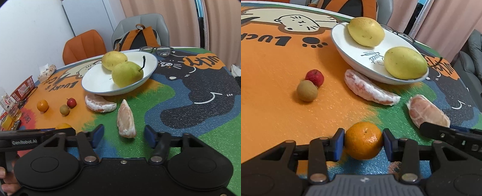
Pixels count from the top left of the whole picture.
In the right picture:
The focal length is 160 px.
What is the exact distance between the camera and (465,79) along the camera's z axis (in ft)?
5.234

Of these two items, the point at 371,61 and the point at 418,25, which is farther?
the point at 418,25

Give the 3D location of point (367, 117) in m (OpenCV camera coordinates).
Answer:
(0.009, 0.026, 0.212)

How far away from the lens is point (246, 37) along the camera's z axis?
0.777ft

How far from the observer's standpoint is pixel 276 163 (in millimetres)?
65

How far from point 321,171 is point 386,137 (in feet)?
0.240

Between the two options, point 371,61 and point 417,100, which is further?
point 371,61

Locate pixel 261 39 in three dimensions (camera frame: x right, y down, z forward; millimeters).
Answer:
(-199, -113, 247)

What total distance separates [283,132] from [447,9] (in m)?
1.847

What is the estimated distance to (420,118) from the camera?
0.218 metres

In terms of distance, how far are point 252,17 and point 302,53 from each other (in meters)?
0.232

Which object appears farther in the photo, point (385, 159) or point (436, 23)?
point (436, 23)

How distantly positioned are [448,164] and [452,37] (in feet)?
6.634

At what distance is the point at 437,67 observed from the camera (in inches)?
16.85

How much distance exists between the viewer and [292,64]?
0.755 ft

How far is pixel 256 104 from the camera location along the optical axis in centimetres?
16.2

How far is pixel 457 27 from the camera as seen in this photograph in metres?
1.477
